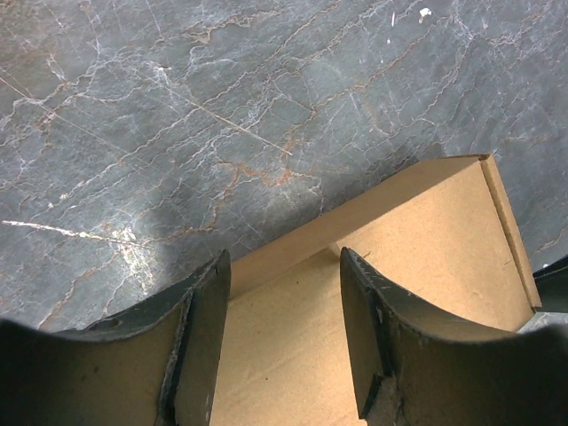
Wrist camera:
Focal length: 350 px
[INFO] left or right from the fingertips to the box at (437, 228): right
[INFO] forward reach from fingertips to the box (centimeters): 2
